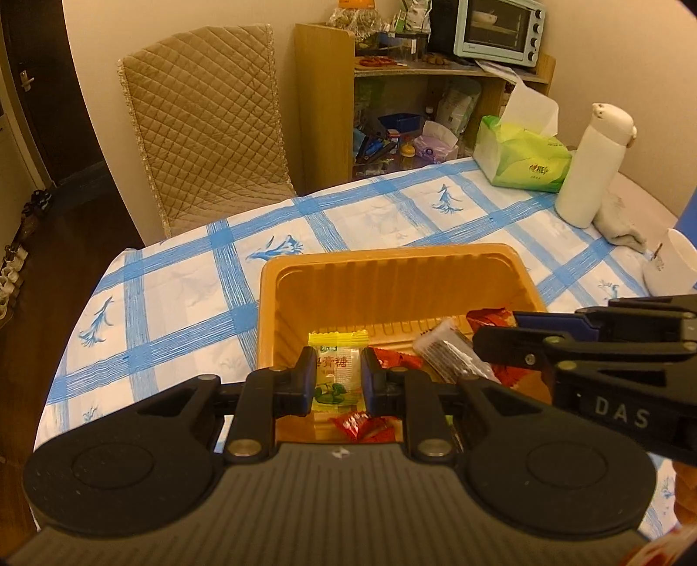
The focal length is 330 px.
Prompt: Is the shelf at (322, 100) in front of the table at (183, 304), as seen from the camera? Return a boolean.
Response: False

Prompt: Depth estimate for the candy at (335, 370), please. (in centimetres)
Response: 14.5 centimetres

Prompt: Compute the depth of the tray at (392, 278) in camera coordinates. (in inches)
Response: 10.1 inches

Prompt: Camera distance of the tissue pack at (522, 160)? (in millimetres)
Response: 395 millimetres

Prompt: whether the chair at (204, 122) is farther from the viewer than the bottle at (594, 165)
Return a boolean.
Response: True

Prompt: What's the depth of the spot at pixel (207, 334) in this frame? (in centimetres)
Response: 27.6 centimetres

